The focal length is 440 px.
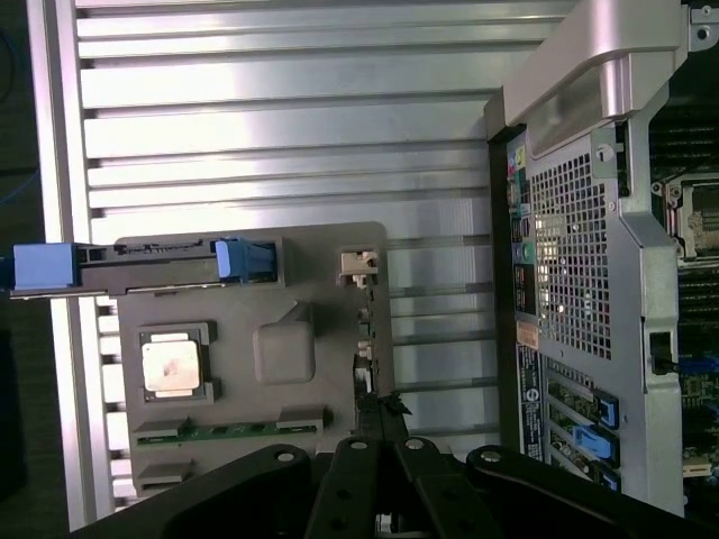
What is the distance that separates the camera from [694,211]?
34.7 centimetres

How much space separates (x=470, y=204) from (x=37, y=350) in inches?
54.07

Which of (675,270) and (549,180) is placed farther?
(549,180)

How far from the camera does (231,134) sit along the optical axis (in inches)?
14.05

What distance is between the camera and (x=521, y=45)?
1.173 ft

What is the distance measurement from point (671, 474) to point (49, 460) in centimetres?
153.6

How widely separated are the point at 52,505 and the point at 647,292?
159.7 cm

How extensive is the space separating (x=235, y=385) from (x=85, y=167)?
0.215 meters

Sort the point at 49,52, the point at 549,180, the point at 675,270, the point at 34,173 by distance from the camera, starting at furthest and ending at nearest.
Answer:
1. the point at 34,173
2. the point at 49,52
3. the point at 549,180
4. the point at 675,270

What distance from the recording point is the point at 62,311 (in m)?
0.353

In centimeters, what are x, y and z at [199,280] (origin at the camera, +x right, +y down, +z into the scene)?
(-7.3, 0.3, 20.4)

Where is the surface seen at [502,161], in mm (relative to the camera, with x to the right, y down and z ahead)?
(112, -88, 343)

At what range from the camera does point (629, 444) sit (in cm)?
21.3

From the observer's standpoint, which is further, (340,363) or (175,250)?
(340,363)

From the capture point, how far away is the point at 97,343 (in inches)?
14.05

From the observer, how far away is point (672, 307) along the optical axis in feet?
0.650

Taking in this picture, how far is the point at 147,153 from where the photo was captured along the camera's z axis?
1.169ft

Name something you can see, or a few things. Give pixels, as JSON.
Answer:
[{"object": "gpu", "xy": [362, 338]}]
